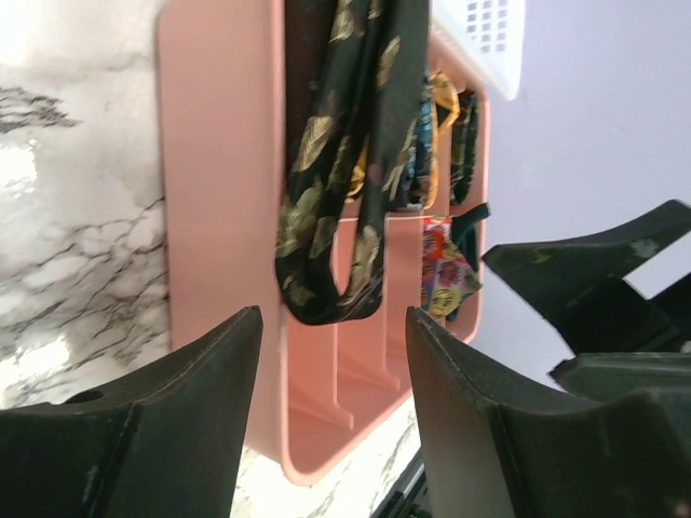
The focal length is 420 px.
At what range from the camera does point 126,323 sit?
19.8 cm

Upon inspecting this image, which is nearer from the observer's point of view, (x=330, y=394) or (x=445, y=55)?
(x=330, y=394)

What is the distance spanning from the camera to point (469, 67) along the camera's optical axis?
0.989 feet

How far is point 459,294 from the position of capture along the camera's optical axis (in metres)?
0.326

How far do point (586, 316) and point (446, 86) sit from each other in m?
0.207

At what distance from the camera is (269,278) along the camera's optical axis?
16.4cm

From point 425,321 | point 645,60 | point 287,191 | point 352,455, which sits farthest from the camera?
point 645,60

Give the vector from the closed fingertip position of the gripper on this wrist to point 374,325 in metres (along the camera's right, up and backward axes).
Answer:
(0.023, -0.022, -0.133)

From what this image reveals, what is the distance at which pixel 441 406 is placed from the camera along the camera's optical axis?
94 mm

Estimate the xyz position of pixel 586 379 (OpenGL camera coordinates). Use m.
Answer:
(0.088, -0.042, -0.154)

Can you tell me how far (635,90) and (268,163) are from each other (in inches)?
24.04

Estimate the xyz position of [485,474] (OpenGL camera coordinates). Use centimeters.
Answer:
(2.1, -3.2, -6.4)

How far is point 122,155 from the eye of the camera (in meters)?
0.190

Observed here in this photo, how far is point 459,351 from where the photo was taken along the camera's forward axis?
10.0 cm

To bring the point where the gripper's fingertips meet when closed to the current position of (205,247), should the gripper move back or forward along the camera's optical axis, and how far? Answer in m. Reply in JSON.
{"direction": "forward", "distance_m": 0.039}

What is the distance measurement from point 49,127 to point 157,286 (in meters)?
0.082

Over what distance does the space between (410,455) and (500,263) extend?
380mm

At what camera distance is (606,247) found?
0.771 feet

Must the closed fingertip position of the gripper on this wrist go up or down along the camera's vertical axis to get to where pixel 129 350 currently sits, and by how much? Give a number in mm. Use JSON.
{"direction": "down", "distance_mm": 22}

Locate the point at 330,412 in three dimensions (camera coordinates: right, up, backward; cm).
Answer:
(-1.0, -8.1, -23.1)

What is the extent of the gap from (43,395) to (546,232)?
65.2 centimetres

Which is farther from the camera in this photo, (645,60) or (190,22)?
(645,60)

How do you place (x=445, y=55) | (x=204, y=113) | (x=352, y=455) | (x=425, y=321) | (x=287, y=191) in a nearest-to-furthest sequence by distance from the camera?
(x=425, y=321) < (x=287, y=191) < (x=204, y=113) < (x=445, y=55) < (x=352, y=455)

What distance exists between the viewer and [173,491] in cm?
7.7

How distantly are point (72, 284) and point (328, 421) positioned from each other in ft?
0.461

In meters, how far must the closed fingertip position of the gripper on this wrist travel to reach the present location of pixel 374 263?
0.024

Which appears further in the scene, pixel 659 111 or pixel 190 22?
pixel 659 111
